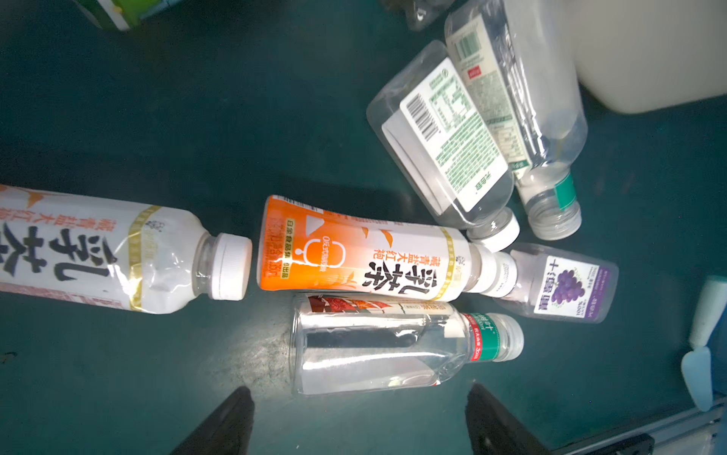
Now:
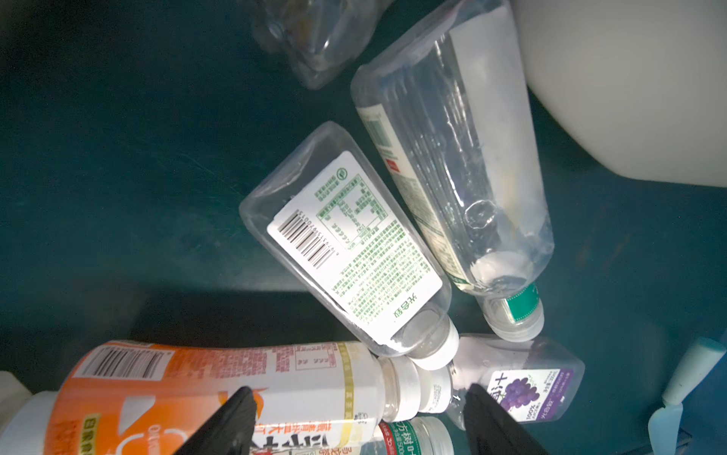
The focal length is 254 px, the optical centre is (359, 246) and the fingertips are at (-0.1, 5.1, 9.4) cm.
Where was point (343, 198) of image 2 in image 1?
[445, 90]
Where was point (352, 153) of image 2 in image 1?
[450, 60]
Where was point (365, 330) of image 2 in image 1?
[456, 197]
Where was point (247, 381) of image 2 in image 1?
[377, 225]
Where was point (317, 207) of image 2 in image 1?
[429, 94]
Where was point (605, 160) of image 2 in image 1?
[611, 101]
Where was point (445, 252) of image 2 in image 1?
[511, 137]
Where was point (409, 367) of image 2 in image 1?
[483, 246]
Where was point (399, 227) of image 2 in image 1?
[478, 118]
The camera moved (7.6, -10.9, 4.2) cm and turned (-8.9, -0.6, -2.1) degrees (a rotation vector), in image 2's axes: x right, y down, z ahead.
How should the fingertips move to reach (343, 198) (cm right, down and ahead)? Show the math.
Match in image 1: (445, 90)
Lens distortion: small
Corrected for the turn = (445, 90) rotated by (8.9, 0.6, 2.1) degrees = (466, 33)
Parallax in y = 33 - 198 = -165 px
Pixels from centre = 33 - 246 = -213 px
Depth = (focal length · move down - pixels from centre · move ahead) / parallax = (254 · (-10.9) - (-213) · 4.2) / (-165) = (-2768.6 - (-894.6)) / (-165) = -1874 / (-165) = 11.4 cm
Right of the camera ≈ -0.7 cm
Down from the camera ≈ -2.0 cm
Offset = (right, down, depth) - fingertips = (-0.7, -2.0, 11.4) - (-0.1, 5.1, 9.4) = (-0.6, -7.1, 2.0) cm
Between the fingers? no
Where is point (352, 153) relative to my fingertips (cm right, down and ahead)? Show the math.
Match in image 1: (450, 60)
Lens distortion: small, but non-square pixels can throw off triangulation
Depth by eye ≈ 12.2 cm
Right of the camera ≈ -0.3 cm
Down from the camera ≈ -4.2 cm
Offset = (right, down, depth) - fingertips = (-0.3, -4.2, 12.2) - (-0.1, 5.1, 9.4) = (-0.2, -9.3, 2.8) cm
Between the fingers? no
